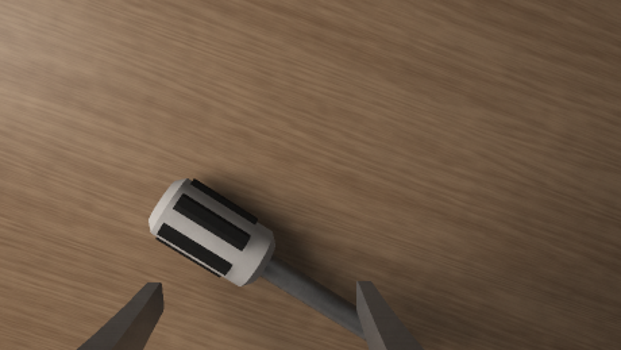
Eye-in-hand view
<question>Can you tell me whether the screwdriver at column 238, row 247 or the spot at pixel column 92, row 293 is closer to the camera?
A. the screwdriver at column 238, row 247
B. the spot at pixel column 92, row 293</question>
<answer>A</answer>
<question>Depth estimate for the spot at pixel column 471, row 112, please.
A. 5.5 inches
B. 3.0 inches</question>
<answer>A</answer>
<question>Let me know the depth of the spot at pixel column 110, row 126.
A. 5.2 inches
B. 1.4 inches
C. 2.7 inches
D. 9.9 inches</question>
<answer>A</answer>
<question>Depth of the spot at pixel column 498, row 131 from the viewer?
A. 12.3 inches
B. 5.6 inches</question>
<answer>B</answer>
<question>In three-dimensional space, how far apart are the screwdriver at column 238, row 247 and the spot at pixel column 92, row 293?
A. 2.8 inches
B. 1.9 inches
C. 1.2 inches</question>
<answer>A</answer>
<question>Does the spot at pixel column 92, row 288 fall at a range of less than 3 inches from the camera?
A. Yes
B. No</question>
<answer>B</answer>
